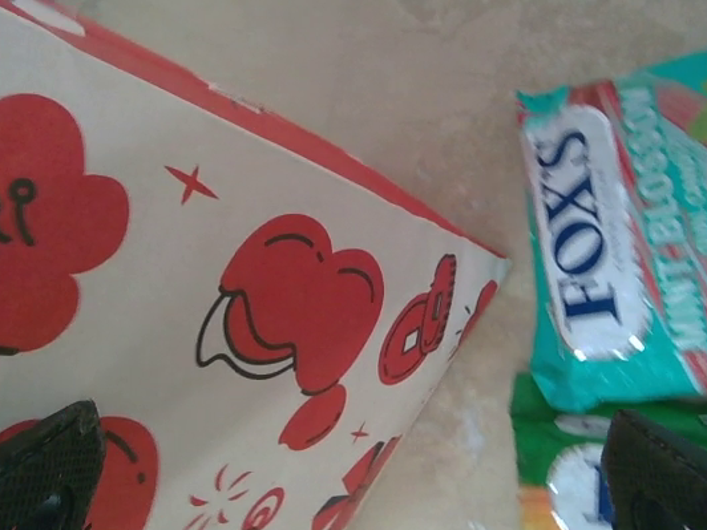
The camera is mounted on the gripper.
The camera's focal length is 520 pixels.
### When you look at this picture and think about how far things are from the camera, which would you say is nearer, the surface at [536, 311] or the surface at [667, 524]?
The surface at [667, 524].

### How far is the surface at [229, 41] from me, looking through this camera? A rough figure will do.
38 centimetres.

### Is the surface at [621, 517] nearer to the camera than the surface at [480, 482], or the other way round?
The surface at [621, 517].

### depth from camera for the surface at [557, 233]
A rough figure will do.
20 centimetres.

